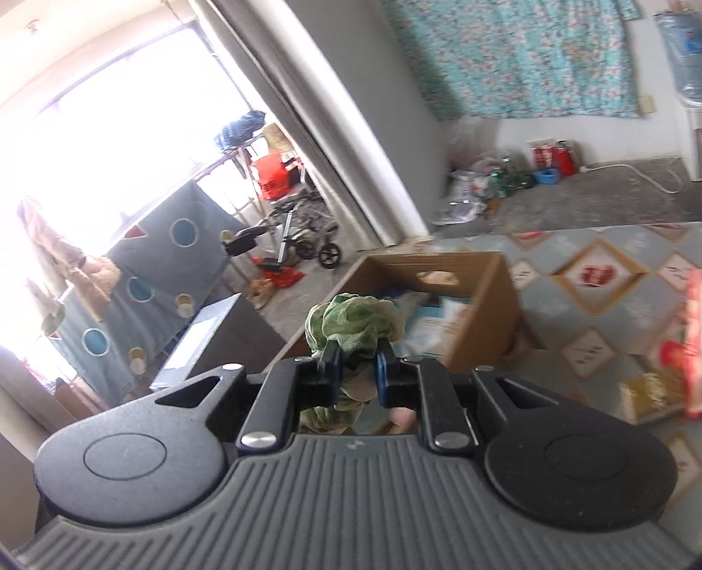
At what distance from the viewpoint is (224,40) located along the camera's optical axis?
134.6 cm

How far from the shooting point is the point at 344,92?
56.59 inches

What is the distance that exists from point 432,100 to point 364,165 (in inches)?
24.34

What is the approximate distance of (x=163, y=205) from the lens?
6.968 feet

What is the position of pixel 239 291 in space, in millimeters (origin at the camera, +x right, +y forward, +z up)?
(-916, 2511, -199)

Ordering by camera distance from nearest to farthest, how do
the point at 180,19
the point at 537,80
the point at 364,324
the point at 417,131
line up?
the point at 364,324
the point at 537,80
the point at 417,131
the point at 180,19

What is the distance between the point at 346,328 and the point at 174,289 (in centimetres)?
245.7

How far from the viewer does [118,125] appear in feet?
6.443

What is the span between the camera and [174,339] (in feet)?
7.145

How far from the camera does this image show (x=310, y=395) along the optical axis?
0.092 metres

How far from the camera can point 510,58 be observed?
1305mm

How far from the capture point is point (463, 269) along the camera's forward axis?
0.512 metres

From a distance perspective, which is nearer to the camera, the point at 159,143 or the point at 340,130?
the point at 340,130

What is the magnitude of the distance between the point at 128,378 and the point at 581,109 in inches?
131.63

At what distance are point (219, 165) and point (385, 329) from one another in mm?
2611

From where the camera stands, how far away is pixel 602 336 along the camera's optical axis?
1.191 ft

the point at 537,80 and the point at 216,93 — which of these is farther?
the point at 216,93

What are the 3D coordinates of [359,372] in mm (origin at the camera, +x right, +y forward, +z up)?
(2, 126, -42)

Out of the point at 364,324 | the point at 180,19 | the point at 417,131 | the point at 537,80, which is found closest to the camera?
the point at 364,324

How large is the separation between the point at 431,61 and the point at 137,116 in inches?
88.36

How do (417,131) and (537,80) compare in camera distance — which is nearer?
(537,80)

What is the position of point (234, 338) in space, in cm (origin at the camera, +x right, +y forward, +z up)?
(-54.4, 139.7, -32.7)

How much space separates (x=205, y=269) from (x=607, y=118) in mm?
2789
